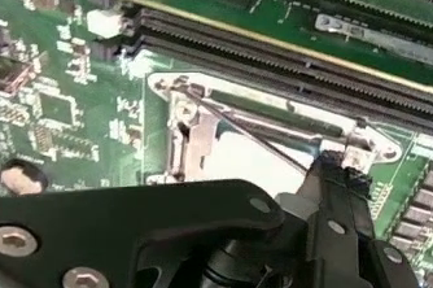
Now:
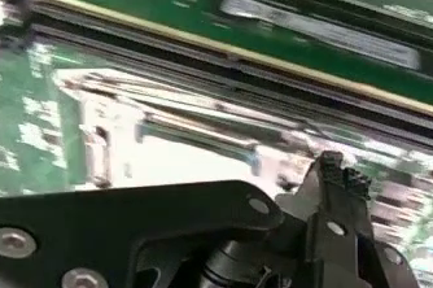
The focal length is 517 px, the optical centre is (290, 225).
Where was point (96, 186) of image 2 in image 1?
[172, 176]
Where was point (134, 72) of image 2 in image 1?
[218, 75]
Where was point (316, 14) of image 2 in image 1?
[387, 30]
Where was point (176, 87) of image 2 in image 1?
[254, 89]
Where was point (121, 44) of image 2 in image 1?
[211, 52]
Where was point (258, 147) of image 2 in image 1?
[321, 141]
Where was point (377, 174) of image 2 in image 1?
[423, 166]
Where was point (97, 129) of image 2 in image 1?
[180, 125]
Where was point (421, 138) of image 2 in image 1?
out of view
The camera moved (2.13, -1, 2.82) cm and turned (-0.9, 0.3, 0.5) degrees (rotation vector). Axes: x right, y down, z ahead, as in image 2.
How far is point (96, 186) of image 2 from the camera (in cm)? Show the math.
Same point in image 1: (172, 176)
Lens distortion: small
Without the rotation = (172, 176) rotated by (0.9, -0.3, -0.5) degrees = (168, 169)
Disparity in x = 168 - 96 = 72 px
Pixels from centre = 168 - 290 = -122 px
Depth = (focal length × move right - pixels from centre × move ahead) / disparity = (517 × 2.13 - (-122) × 2.82) / 72 = (1101.21 - (-344.04)) / 72 = 1445.25 / 72 = 20.1 cm
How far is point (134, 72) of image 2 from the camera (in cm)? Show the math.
Same point in image 1: (218, 75)
Lens distortion: small
Without the rotation = (218, 75) rotated by (0.9, -0.3, -0.5) degrees = (214, 67)
Disparity in x = 214 - 134 = 80 px
Pixels from centre = 214 - 290 = -76 px
Depth = (focal length × move right - pixels from centre × move ahead) / disparity = (517 × 2.13 - (-76) × 2.82) / 80 = (1101.21 - (-214.32)) / 80 = 1315.53 / 80 = 16.4 cm
